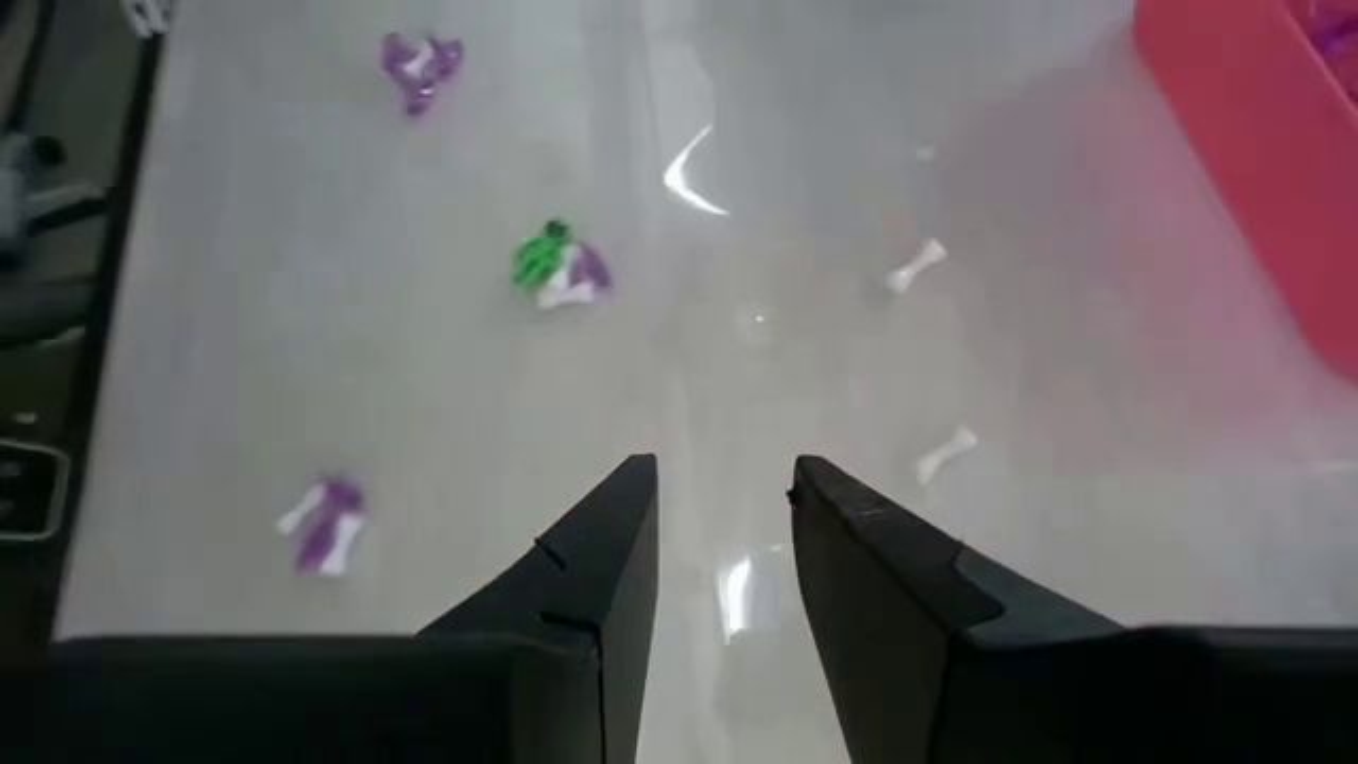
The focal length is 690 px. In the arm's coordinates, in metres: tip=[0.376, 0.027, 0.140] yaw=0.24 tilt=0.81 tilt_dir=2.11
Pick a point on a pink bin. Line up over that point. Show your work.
Pink bin: at (1265, 109)
Where the gripper would land: (829, 586)
Error right in the image ~ 0.142 m
Error up in the image ~ 0.126 m
Image right, in the arm's axes = (cos(yaw), sin(yaw)) = (cos(0.24), sin(0.24)) = (0.971, 0.238)
Image up, in the arm's axes = (-sin(yaw), cos(yaw)) = (-0.238, 0.971)
Move = error right * image right + error up * image up = 0.142 * (0.971, 0.238) + 0.126 * (-0.238, 0.971) = (0.108, 0.156) m
Goal = tip + move = (0.376, 0.027) + (0.108, 0.156) = (0.484, 0.183) m
Length of the move = sqrt(0.108**2 + 0.156**2) = 0.190 m
Lined up before moving (within 0.02 m)? 0.190 >= 0.02, so no
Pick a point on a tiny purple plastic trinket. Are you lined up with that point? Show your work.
Tiny purple plastic trinket: at (421, 62)
Where the gripper would land: (829, 586)
Error right in the image ~ -0.188 m
Error up in the image ~ 0.269 m
Image right, in the arm's axes = (cos(yaw), sin(yaw)) = (cos(0.24), sin(0.24)) = (0.971, 0.238)
Image up, in the arm's axes = (-sin(yaw), cos(yaw)) = (-0.238, 0.971)
Move = error right * image right + error up * image up = -0.188 * (0.971, 0.238) + 0.269 * (-0.238, 0.971) = (-0.247, 0.216) m
Goal = tip + move = (0.376, 0.027) + (-0.247, 0.216) = (0.129, 0.243) m
Length of the move = sqrt((-0.247)**2 + 0.216**2) = 0.328 m
Lined up (within 0.02 m)? 0.328 >= 0.02, so no
